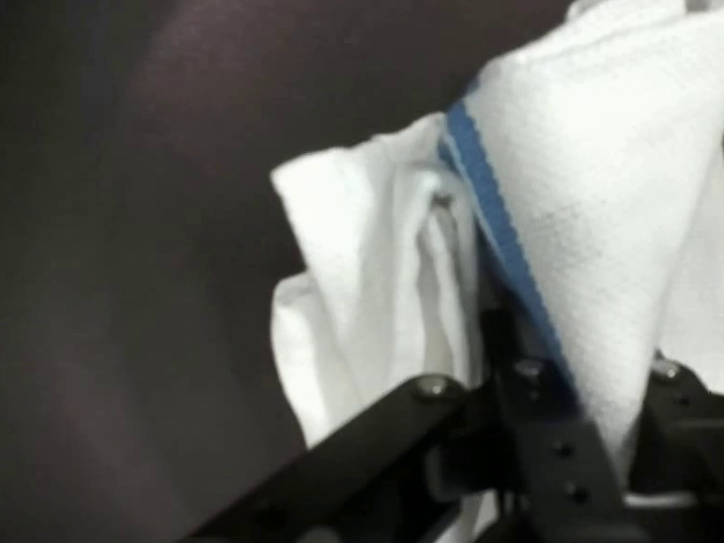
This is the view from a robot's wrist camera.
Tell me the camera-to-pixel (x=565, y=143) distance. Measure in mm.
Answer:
122 millimeters
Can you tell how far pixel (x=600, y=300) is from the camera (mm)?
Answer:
123 millimeters
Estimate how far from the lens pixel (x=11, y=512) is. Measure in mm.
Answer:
161 millimeters
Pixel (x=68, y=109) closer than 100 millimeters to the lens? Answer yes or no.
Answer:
No
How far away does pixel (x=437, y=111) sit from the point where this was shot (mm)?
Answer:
160 millimeters
